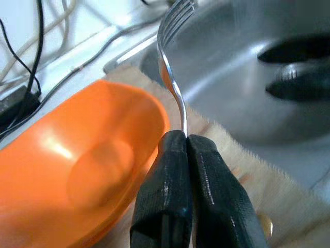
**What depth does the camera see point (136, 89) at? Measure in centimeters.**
24 centimeters.

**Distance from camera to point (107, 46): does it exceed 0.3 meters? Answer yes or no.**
Yes.

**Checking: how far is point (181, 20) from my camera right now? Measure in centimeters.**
14 centimeters.

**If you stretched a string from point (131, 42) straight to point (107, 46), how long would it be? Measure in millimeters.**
55 millimeters.

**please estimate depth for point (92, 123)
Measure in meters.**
0.28 meters.

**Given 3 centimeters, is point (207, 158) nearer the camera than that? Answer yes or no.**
No.

